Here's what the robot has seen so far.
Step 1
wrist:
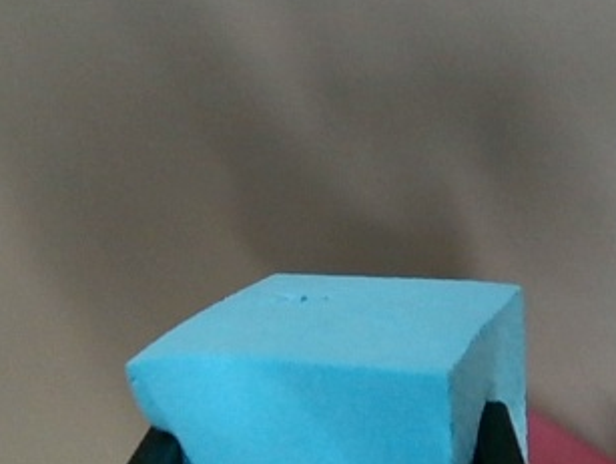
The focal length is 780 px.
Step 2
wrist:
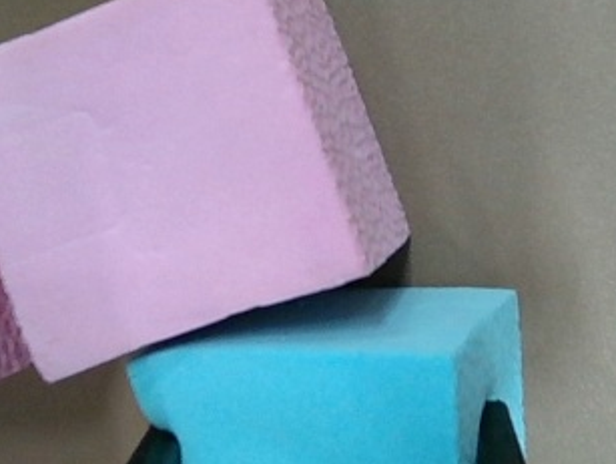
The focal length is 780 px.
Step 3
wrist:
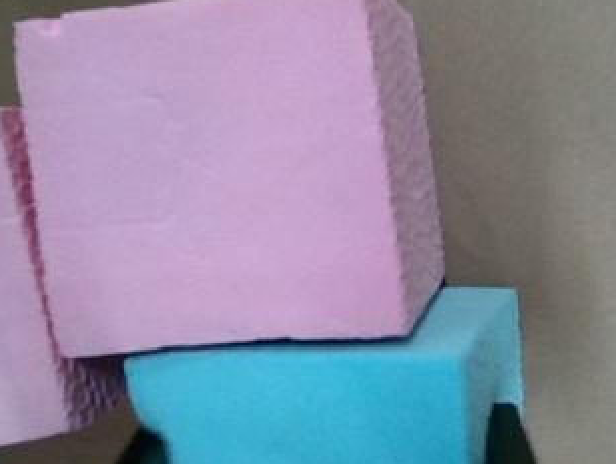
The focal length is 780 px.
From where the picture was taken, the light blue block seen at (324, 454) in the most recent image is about 0.13 m away.
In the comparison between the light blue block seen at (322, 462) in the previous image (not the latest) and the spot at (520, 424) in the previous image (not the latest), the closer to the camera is the light blue block seen at (322, 462) in the previous image (not the latest).
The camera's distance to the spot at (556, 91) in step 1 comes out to 0.24 m.
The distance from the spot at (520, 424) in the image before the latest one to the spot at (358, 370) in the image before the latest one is 0.07 m.
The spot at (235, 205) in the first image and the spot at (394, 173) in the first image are 0.06 m apart.
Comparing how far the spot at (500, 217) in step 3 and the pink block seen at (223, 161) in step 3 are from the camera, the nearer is the pink block seen at (223, 161) in step 3.
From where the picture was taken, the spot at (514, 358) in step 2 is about 0.17 m away.
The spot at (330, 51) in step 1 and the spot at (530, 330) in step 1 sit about 0.12 m from each other.
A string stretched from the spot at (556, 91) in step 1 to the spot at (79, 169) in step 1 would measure 0.19 m.
